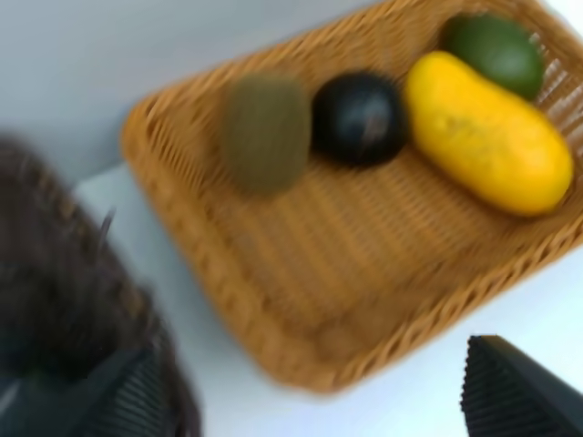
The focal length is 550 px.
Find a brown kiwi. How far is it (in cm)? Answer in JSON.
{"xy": [266, 127], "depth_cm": 32.5}
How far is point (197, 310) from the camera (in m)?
0.33
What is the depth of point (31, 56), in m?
0.28
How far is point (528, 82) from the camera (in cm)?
37.3
